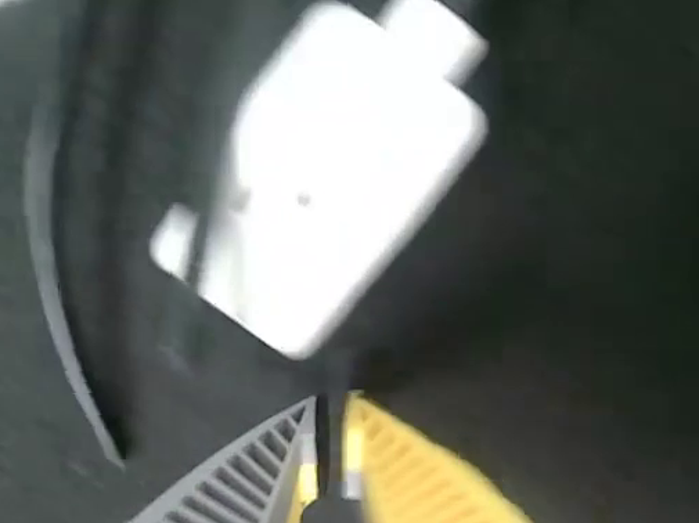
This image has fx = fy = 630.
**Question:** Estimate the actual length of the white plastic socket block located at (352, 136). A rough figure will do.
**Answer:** About 6 cm

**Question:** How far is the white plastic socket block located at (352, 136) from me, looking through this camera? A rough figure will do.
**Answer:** About 11 cm

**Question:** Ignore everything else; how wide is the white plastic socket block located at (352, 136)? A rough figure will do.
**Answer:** About 4 cm

